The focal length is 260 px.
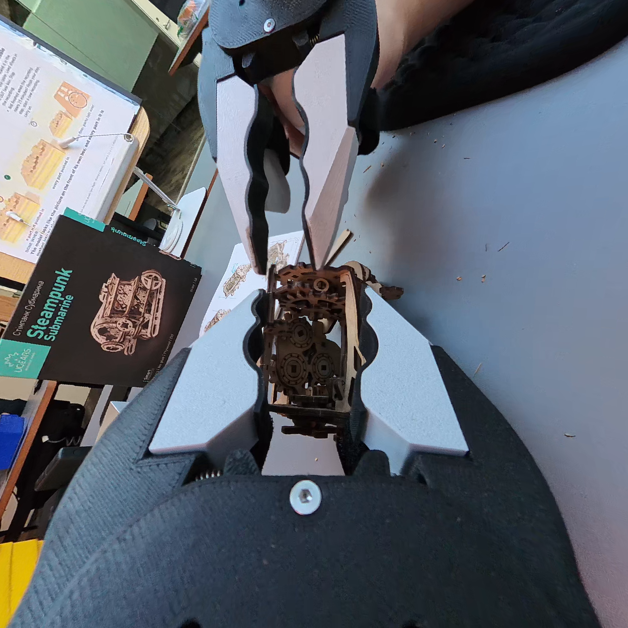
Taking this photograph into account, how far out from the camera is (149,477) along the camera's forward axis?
0.057 m

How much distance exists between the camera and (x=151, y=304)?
0.375 m

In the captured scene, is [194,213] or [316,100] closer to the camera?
[316,100]

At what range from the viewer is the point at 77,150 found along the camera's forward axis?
0.403m

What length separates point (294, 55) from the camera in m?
0.135

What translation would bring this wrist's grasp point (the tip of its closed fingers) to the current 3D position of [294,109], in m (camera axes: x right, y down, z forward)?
(-0.011, -0.108, 0.005)

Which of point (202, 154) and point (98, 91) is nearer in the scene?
point (98, 91)

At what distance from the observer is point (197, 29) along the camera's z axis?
5.571 feet

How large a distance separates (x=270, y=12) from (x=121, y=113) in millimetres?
451

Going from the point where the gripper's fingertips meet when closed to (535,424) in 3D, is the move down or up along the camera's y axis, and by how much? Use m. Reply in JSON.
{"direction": "down", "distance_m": 0.064}

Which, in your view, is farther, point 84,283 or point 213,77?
point 84,283

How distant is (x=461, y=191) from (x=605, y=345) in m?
0.117

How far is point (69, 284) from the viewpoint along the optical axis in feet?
1.014

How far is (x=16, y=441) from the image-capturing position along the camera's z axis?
141.9 centimetres

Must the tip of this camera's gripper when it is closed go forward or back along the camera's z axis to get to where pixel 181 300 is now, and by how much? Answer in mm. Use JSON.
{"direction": "forward", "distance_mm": 250}

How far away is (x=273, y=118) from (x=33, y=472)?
6.896 feet

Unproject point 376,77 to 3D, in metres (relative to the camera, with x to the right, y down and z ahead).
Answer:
(0.038, -0.145, 0.161)

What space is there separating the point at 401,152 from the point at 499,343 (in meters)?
0.174

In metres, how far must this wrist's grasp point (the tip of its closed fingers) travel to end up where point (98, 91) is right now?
0.539

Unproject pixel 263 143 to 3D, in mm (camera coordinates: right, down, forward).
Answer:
(-28, -95, 147)

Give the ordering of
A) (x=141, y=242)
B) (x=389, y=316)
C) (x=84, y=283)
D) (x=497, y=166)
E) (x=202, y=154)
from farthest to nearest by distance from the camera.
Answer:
(x=202, y=154) → (x=141, y=242) → (x=84, y=283) → (x=497, y=166) → (x=389, y=316)

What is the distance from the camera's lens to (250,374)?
82 millimetres

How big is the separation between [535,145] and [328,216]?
0.446ft

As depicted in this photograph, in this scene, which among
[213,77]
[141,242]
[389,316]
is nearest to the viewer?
[389,316]

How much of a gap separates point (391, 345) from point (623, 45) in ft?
0.694

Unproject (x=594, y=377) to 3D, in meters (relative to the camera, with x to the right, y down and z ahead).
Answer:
(0.118, 0.027, 0.111)

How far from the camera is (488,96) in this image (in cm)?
17.8
